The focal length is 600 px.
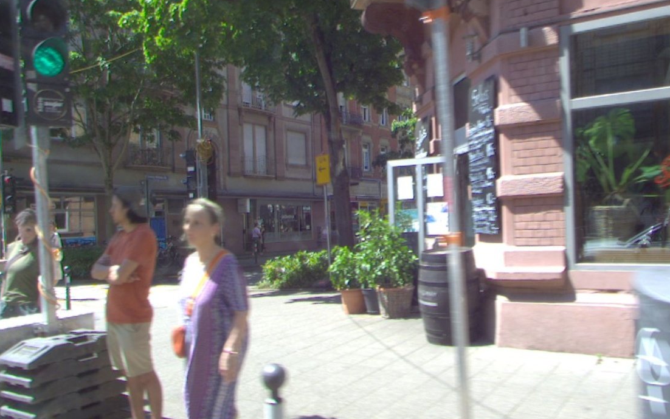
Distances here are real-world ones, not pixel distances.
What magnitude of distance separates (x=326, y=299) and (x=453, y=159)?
13.1 ft

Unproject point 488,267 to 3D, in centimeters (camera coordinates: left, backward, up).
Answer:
(-161, -613, -58)

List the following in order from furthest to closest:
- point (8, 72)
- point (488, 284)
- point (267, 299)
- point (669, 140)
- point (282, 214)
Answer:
point (282, 214)
point (267, 299)
point (669, 140)
point (488, 284)
point (8, 72)

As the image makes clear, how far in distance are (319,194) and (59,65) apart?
34.8m

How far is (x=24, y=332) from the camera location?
14.9ft

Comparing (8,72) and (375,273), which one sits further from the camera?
(375,273)

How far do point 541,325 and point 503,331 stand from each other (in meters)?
0.40

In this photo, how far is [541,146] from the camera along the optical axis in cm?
581

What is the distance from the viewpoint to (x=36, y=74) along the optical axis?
4362mm

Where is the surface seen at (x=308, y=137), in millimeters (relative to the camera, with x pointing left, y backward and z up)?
(1608, -38517, 4380)

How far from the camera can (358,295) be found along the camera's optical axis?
8436mm

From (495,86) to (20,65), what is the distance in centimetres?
423

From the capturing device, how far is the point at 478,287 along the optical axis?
645 cm

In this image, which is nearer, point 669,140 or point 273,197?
point 669,140

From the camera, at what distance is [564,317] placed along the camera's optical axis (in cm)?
553

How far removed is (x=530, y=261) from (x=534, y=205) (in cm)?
54

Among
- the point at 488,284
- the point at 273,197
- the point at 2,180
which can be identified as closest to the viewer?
the point at 488,284

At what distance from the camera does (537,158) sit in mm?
5808

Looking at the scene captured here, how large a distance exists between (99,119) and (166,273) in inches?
811

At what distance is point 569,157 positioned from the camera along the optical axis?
5702mm

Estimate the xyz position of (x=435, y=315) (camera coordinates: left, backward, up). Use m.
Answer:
(-1.05, -6.09, -1.06)

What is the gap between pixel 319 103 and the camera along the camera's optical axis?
50.6 ft

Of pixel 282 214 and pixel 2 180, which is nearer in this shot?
pixel 2 180
